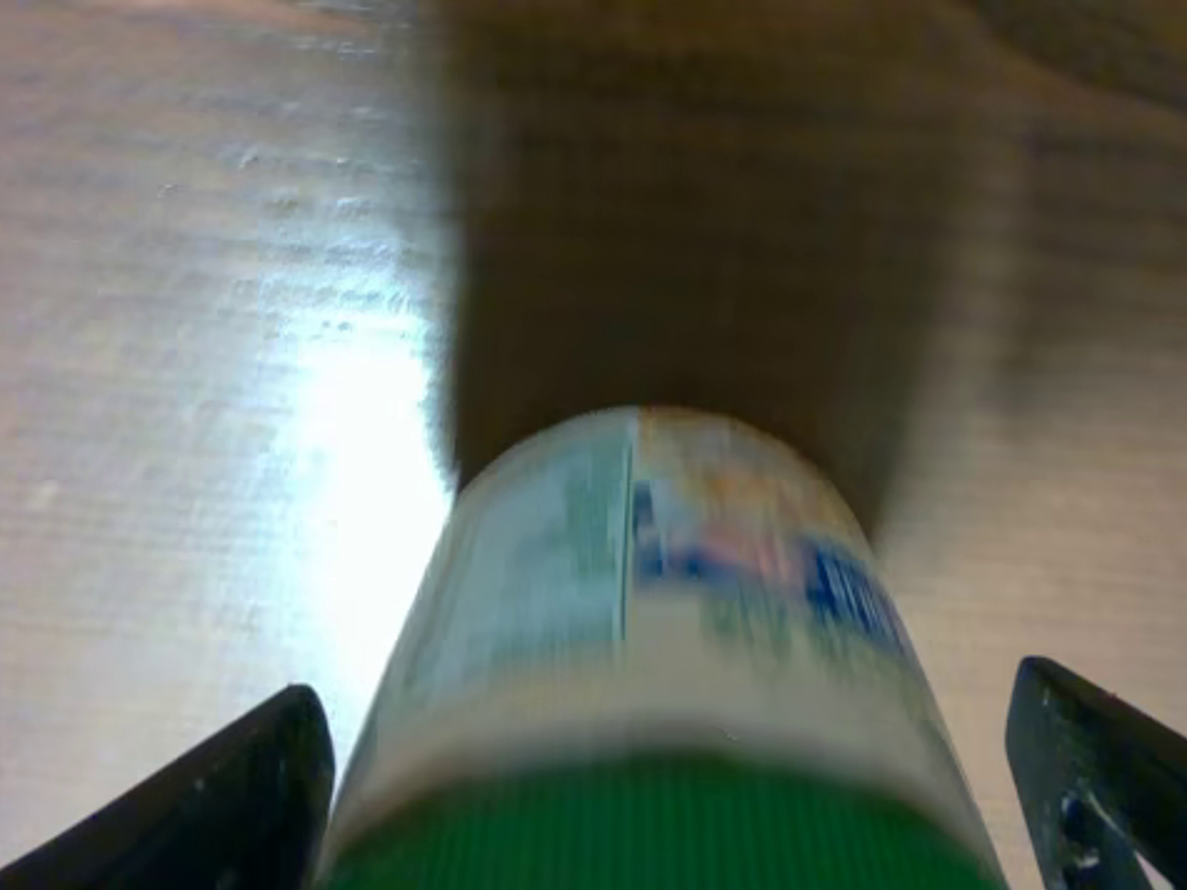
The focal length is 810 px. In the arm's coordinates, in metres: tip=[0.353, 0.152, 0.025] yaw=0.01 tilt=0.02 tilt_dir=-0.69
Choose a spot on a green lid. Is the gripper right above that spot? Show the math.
Green lid: at (653, 826)
Spot straight below the gripper: (646, 567)
Offset right in the image ≈ 0.000 m
Offset up in the image ≈ 0.022 m (measured parallel to the ground, though from here the point appears below the landing spot)
Image right, in the arm's axes = (cos(yaw), sin(yaw)) = (cos(0.01), sin(0.01)) = (1.000, 0.010)
Image up, in the arm's axes = (-sin(yaw), cos(yaw)) = (-0.010, 1.000)
Move = offset right · image right + offset up · image up = 0.000 · (1.000, 0.010) + 0.022 · (-0.010, 1.000) = (0.000, 0.022) m
Goal = tip + move = (0.353, 0.152) + (0.000, 0.022) = (0.353, 0.174) m
Distance to move = √(0.000² + 0.022²) = 0.022 m
Lined up (within 0.02 m)? 0.022 ≥ 0.02, so no
